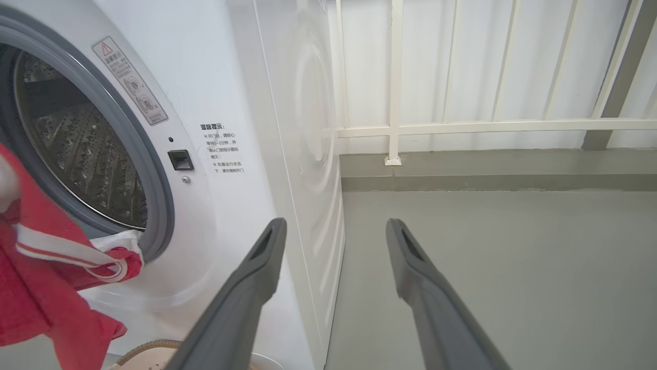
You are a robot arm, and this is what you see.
[request] How far back from the lens is the white railing seen at (x=462, y=126)? (Unit: cm)
[reply] Approximately 93.7 cm.
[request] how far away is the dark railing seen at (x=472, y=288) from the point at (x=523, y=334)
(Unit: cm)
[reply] Can't see any dark railing.
[request] What's the depth of the point at (x=150, y=136) in this frame? (Unit: cm)
[reply] Approximately 25.1 cm.
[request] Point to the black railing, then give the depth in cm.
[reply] No black railing in this image.
[request] When you look at this picture and think about how far things are from the camera, which would you say is nearer, the point at (x=510, y=148) or the point at (x=154, y=310)?
[reply] The point at (x=154, y=310).
